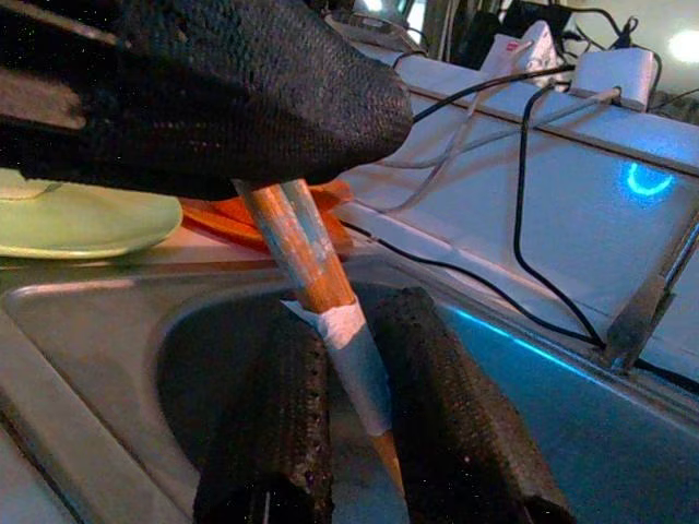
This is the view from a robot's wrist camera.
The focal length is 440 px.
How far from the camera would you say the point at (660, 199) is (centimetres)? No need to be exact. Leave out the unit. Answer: 42
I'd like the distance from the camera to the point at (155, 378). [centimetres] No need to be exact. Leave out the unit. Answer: 19
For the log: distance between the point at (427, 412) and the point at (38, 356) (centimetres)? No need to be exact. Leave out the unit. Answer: 16
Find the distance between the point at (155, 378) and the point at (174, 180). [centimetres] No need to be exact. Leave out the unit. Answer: 15
